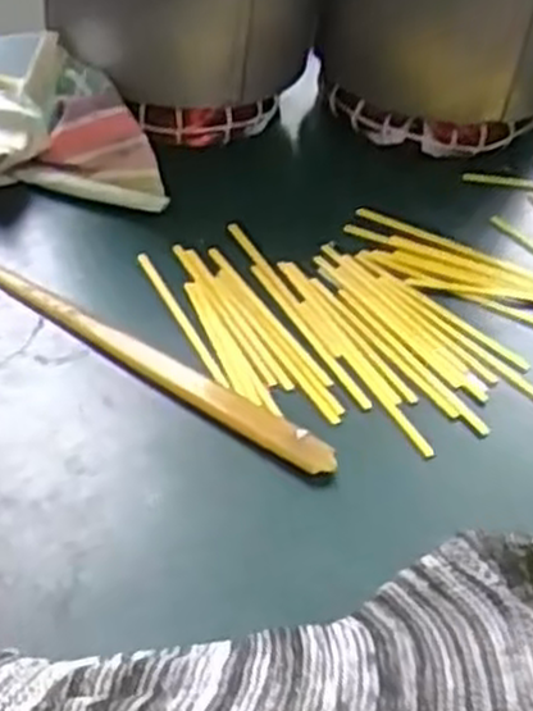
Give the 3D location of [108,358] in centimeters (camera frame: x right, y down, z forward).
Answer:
(-7.1, 0.2, 44.6)

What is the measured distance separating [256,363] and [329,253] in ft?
0.320

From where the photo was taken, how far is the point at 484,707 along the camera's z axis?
0.414 ft

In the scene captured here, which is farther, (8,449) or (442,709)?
(8,449)

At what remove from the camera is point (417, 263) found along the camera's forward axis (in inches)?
20.87

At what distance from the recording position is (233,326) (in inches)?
18.73

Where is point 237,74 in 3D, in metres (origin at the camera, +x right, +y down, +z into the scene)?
(-0.016, -0.151, 0.555)

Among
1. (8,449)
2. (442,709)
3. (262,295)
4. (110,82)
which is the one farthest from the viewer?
(110,82)

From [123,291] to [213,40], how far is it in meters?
0.146

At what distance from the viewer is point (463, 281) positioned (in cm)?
52.2

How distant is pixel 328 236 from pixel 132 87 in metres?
0.135

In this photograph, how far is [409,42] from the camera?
0.577 m

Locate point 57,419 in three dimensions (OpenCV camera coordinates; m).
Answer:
(-0.089, 0.027, 0.418)

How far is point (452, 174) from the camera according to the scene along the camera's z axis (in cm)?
61.3

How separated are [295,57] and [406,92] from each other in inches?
2.69

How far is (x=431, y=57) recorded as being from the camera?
1.898ft

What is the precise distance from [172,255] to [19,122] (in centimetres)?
11.0

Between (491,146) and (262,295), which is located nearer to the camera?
(262,295)

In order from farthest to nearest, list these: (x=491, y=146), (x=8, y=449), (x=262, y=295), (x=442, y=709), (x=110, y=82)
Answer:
(x=491, y=146), (x=110, y=82), (x=262, y=295), (x=8, y=449), (x=442, y=709)

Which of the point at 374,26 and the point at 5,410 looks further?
the point at 374,26

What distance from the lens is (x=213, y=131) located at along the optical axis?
58.5 centimetres

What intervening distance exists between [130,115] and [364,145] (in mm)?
155

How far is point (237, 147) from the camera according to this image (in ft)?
1.973
